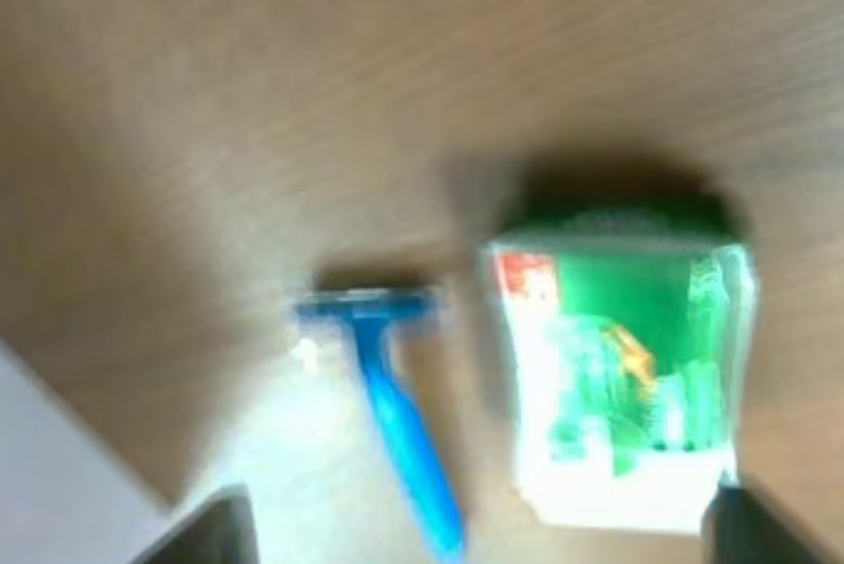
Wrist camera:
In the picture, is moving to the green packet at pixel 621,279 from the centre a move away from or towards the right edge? Towards
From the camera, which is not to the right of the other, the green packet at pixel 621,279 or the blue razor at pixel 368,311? The blue razor
